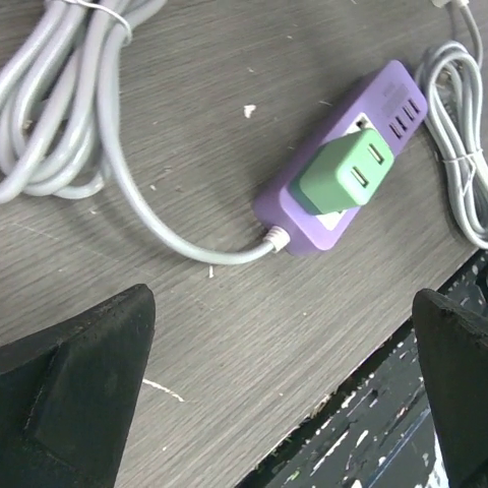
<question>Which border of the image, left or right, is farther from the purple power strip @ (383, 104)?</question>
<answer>Left</answer>
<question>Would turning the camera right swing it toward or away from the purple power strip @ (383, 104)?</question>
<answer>Toward</answer>
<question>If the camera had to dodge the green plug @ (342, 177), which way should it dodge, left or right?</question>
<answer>Left</answer>
